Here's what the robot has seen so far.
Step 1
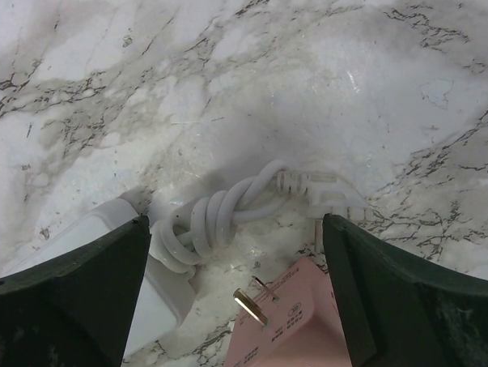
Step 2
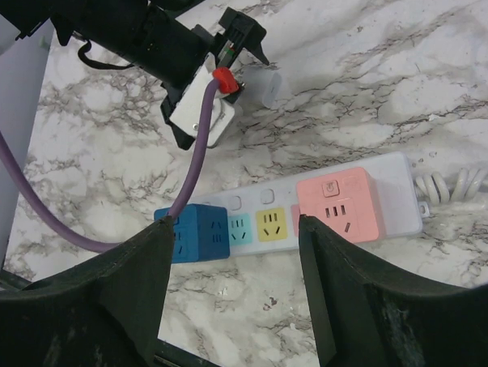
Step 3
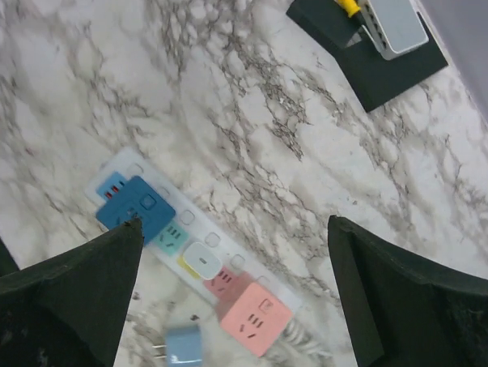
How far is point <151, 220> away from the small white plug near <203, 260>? around 72 millimetres
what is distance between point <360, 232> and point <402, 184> around 423 millimetres
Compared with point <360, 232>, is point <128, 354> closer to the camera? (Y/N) N
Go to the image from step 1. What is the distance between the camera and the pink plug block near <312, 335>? around 128 millimetres
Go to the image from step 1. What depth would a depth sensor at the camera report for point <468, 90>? around 155 millimetres
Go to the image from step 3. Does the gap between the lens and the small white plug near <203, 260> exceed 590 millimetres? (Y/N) N
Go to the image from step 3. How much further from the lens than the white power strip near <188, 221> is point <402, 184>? around 96 millimetres
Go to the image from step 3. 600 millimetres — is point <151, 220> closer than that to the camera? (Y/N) Y
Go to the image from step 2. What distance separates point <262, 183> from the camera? around 359 millimetres
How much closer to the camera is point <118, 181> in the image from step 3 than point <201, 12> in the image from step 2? 104 millimetres
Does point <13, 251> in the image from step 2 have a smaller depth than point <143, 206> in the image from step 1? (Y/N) N
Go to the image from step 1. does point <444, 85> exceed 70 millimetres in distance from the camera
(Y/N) Y
